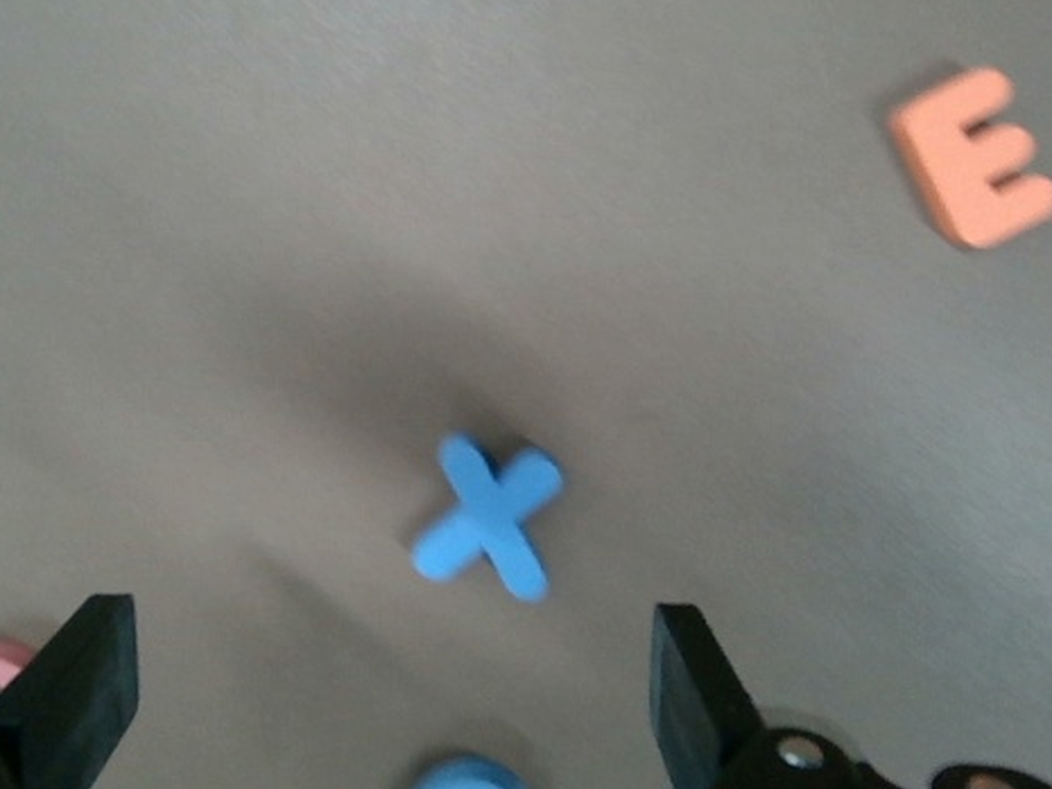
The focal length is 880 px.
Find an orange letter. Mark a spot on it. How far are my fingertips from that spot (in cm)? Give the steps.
Where the fingertips would meet: pixel (395, 644), depth ≈ 16.4 cm
Orange letter: pixel (964, 161), depth ≈ 17.1 cm
Forward = object depth - fingertip depth = 17.1 - 16.4 = 0.7 cm
Right of the fingertips ≈ 11.2 cm
Down from the fingertips ≈ -9.2 cm
Distance = √(forward² + right² + down²) = √(0.7² + 11.2² + (-9.2)²) = 14.5 cm
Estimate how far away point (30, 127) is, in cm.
19.4
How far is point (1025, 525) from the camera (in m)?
0.187
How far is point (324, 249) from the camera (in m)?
0.192
